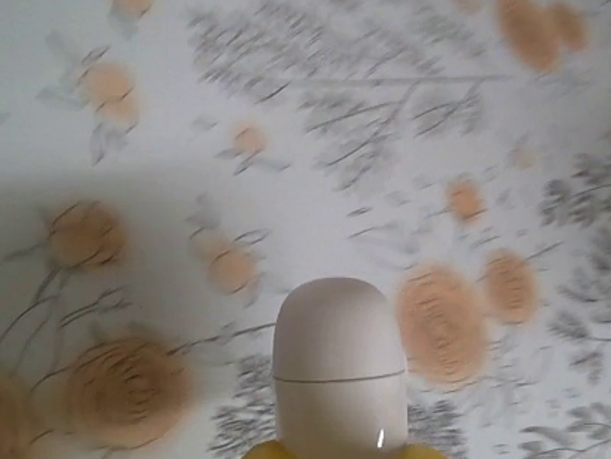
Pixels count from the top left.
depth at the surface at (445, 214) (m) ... 0.22
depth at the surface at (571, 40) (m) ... 0.31
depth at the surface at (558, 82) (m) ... 0.29
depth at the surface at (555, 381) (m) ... 0.22
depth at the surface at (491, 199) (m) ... 0.23
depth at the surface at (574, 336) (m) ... 0.23
